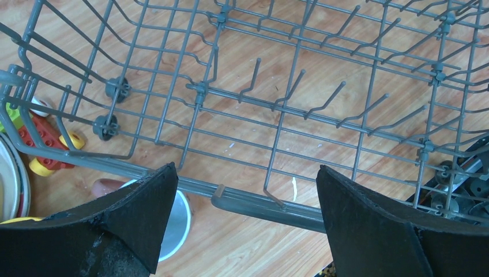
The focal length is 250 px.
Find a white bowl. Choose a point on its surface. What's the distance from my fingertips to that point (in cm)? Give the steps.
Where the fingertips would meet: at (246, 170), depth ≈ 14.9 cm
White bowl: at (177, 230), depth ≈ 24.5 cm
Forward = object depth - fingertip depth = 24.5 - 14.9 = 9.6 cm
Right of the fingertips ≈ -6.9 cm
Down from the fingertips ≈ 7.1 cm
Distance = √(forward² + right² + down²) = √(9.6² + (-6.9)² + 7.1²) = 13.8 cm
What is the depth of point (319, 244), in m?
0.341
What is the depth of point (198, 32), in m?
0.351
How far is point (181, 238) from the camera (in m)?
0.237
